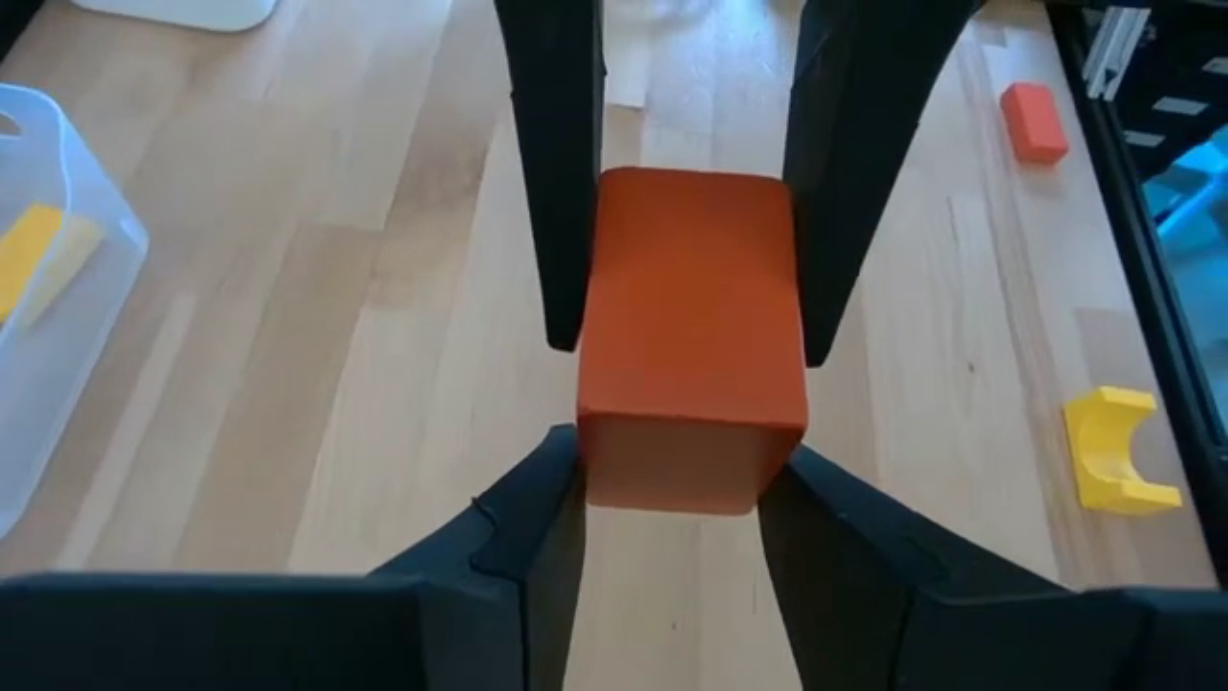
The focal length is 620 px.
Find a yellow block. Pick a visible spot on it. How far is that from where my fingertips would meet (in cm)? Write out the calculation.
Where the fingertips would meet: pixel (677, 460), depth ~ 11.0 cm
Yellow block: pixel (1109, 411), depth ~ 33.4 cm
Ahead = object depth - fingertip depth = 33.4 - 11.0 = 22.4 cm
Right of the fingertips ~ 25.6 cm
Down from the fingertips ~ 1.4 cm
Total distance = sqrt(ahead**2 + right**2 + down**2) = sqrt(22.4**2 + 25.6**2 + 1.4**2) = 34.0 cm
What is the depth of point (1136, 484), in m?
0.316
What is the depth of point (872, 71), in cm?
8.2
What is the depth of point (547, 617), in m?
0.070
